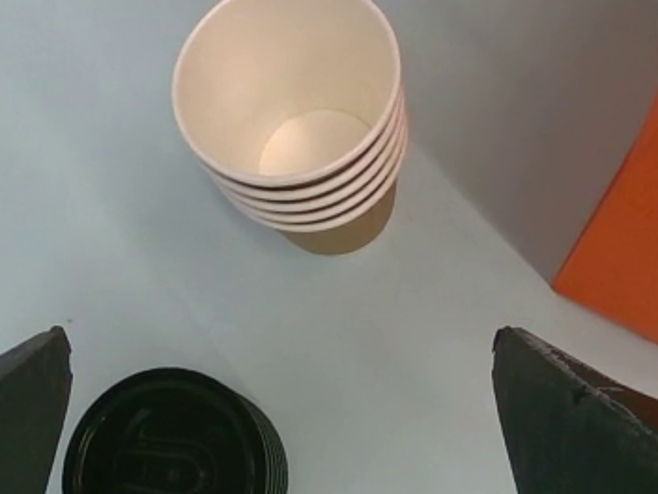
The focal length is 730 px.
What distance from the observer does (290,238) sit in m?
0.38

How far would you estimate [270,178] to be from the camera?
0.875 feet

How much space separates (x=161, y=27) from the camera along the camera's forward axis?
46.0cm

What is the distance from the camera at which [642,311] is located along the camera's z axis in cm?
32.7

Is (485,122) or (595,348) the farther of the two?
(485,122)

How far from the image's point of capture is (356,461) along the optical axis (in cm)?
36.5

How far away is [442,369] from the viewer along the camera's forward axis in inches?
14.65

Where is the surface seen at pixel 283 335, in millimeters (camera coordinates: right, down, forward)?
(-25, 47, 389)

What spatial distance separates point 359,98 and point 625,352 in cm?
17.8

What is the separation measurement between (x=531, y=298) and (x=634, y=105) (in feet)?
0.39

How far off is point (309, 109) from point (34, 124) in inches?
7.84

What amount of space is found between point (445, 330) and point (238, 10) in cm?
18.8

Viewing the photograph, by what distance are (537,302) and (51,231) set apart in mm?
280

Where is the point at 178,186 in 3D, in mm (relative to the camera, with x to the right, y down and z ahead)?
(-88, -36, 425)

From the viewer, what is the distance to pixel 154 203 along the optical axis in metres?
0.42

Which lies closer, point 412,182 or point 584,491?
point 584,491

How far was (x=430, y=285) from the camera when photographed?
0.39 m

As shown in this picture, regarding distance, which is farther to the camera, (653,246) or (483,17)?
(483,17)

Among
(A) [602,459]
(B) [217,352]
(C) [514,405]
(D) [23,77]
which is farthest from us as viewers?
(D) [23,77]

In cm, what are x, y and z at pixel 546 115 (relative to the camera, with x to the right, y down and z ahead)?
(11.7, -7.1, 40.4)

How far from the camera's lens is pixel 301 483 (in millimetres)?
365

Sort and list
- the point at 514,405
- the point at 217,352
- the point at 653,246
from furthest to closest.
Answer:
the point at 217,352, the point at 653,246, the point at 514,405

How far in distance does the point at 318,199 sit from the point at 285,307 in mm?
121
